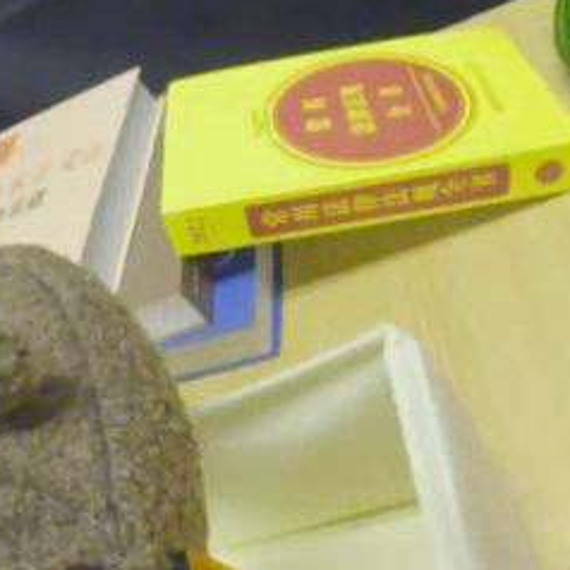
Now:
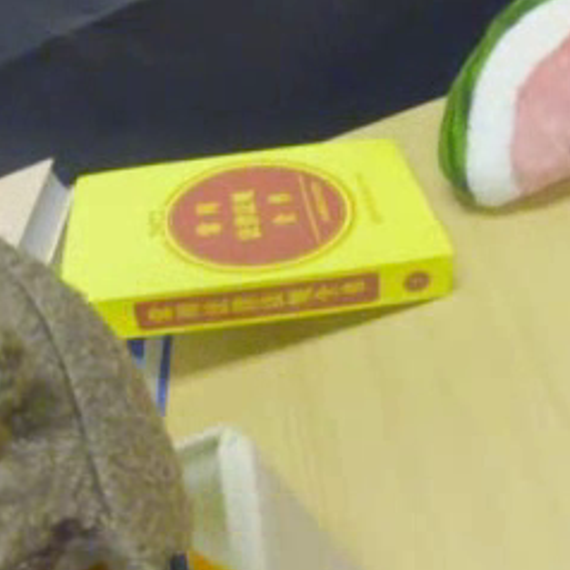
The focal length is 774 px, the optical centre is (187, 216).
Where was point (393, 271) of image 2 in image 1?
[524, 162]
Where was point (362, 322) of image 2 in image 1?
[495, 216]
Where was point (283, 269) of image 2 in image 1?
[404, 163]
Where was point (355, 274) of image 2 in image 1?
[483, 166]
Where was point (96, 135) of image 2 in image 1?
[185, 40]
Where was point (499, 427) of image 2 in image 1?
out of view
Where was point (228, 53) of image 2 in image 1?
out of view
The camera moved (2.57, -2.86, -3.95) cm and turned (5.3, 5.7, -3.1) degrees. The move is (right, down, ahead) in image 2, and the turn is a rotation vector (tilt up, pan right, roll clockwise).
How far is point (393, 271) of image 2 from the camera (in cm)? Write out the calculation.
Match in image 1: (524, 162)
Lens distortion: too large to triangulate
Depth: about 49.1 cm
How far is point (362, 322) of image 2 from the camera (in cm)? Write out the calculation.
Match in image 1: (495, 216)
Lens distortion: too large to triangulate
Depth: about 53.2 cm
